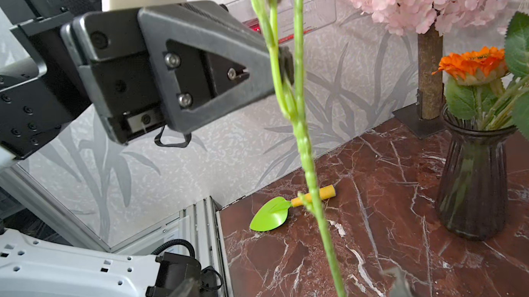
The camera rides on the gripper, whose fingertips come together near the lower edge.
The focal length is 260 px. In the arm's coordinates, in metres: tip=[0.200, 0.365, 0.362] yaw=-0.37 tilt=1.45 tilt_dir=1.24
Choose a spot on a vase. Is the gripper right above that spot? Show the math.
Vase: at (473, 191)
Going straight down, the gripper lands: below the image
Error right in the image ≈ 0.199 m
Error up in the image ≈ 0.233 m
Image right, in the arm's axes = (cos(yaw), sin(yaw)) = (cos(-0.37), sin(-0.37)) = (0.932, -0.362)
Image up, in the arm's axes = (-sin(yaw), cos(yaw)) = (0.362, 0.932)
Move = error right × image right + error up × image up = 0.199 × (0.932, -0.362) + 0.233 × (0.362, 0.932) = (0.270, 0.145) m
Target = tip + move = (0.200, 0.365) + (0.270, 0.145) = (0.470, 0.510) m
Length of the move = √(0.270² + 0.145²) = 0.306 m
Lined up (within 0.02 m)? 0.306 ≥ 0.02, so no
